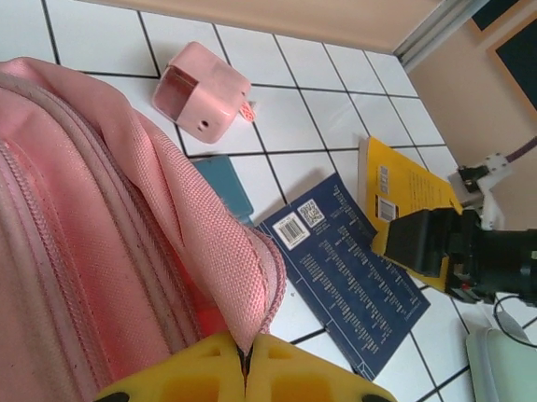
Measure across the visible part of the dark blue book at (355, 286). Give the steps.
True size: about 18.3 cm
Endpoints: (295, 201), (398, 346)
Size in pixels = sqrt((398 - 295)^2 + (346 - 201)^2) = 178 px
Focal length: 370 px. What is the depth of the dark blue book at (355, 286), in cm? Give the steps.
Depth = focal length * true size / size in pixels = 370 * 18.3 / 178 = 38.0 cm
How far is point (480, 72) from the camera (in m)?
0.648
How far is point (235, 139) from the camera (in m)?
0.409
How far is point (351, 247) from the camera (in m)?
0.400
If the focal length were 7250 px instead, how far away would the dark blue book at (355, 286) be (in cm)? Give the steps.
Depth = focal length * true size / size in pixels = 7250 * 18.3 / 178 = 745.4 cm
